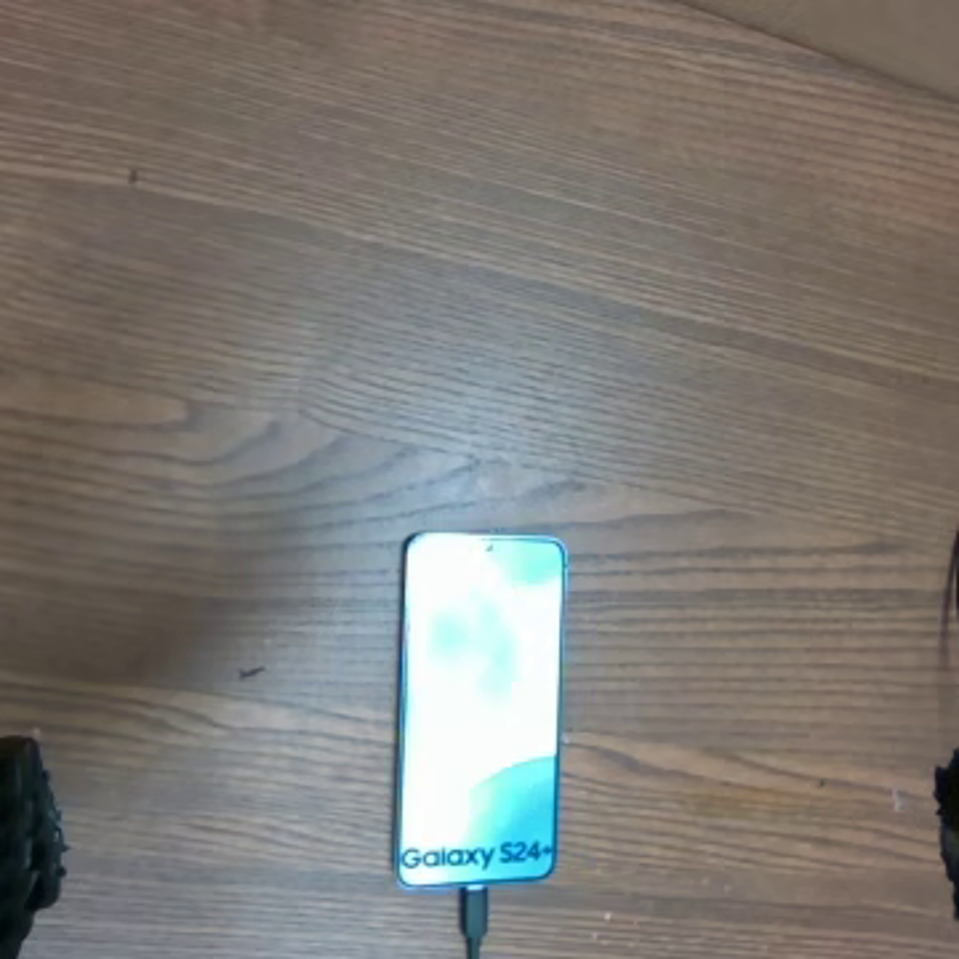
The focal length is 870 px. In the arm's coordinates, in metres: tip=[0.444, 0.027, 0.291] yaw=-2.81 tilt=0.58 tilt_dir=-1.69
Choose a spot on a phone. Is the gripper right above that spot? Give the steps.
Phone: pixel (483, 582)
Going straight down, the gripper lands at: (280, 596)
Offset right in the image ~ 0.089 m
Offset up in the image ~ 0.006 m
Image right, in the arm's axes = (cos(yaw), sin(yaw)) = (cos(-2.81), sin(-2.81)) = (-0.946, -0.326)
Image up, in the arm's axes = (-sin(yaw), cos(yaw)) = (0.326, -0.946)
Move = offset right * image right + offset up * image up = 0.089 * (-0.946, -0.326) + 0.006 * (0.326, -0.946) = (-0.082, -0.035) m
Goal = tip + move = (0.444, 0.027) + (-0.082, -0.035) = (0.362, -0.008) m
Distance to move = sqrt((-0.082)**2 + (-0.035)**2) = 0.089 m
Lined up (within 0.02 m)? 0.089 >= 0.02, so no
